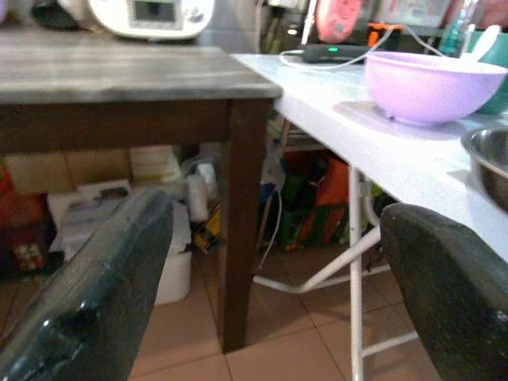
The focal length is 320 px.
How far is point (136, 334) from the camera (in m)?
0.075
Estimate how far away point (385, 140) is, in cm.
31.7
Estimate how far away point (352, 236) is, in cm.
72.2
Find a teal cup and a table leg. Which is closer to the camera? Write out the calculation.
Teal cup: pixel (496, 55), depth ≈ 38.2 cm
Table leg: pixel (244, 148), depth ≈ 53.6 cm
Compare the depths: 38.2 < 53.6
Answer: teal cup
